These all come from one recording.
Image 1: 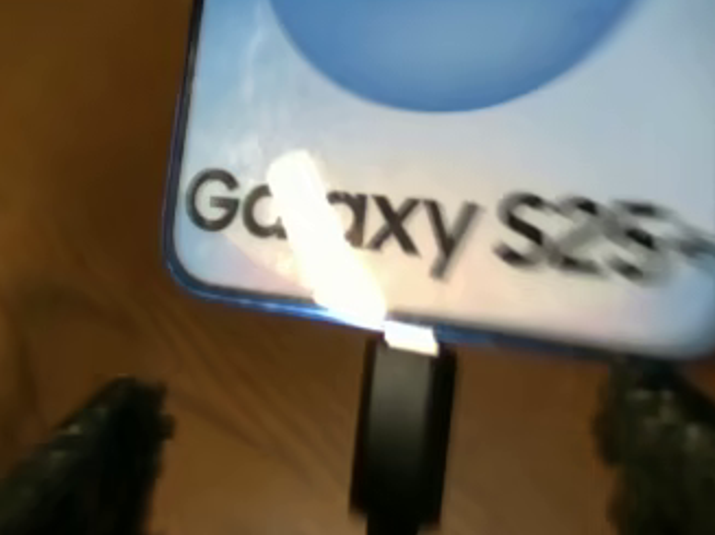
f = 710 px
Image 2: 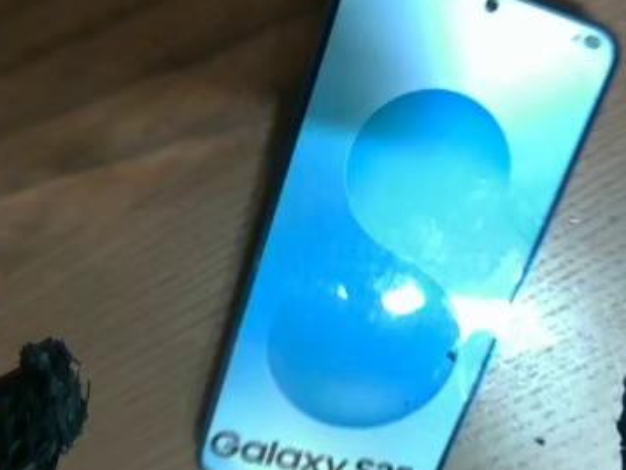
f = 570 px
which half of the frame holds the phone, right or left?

right

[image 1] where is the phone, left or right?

right

